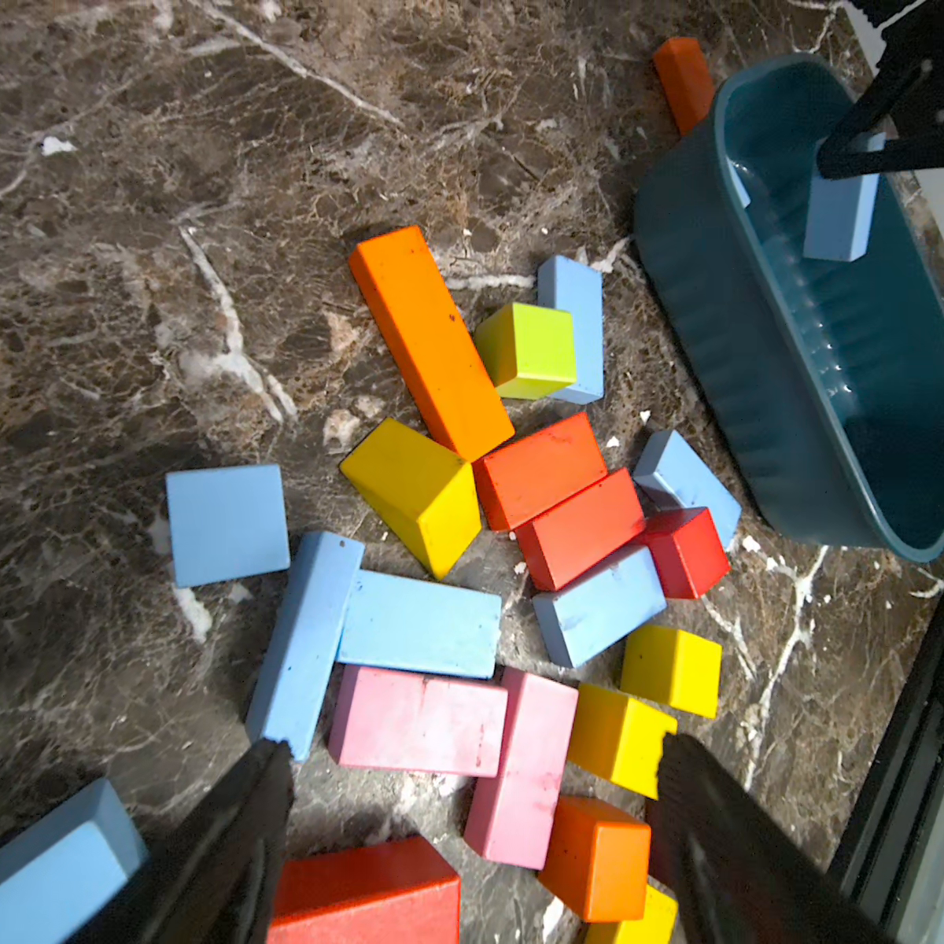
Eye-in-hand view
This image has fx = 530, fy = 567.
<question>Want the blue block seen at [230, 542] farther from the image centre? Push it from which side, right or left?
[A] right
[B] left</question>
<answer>[A]</answer>
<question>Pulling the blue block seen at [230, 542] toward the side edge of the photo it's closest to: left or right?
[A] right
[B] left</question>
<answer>[B]</answer>
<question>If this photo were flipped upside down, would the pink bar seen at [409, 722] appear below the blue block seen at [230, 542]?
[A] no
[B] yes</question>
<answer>[A]</answer>
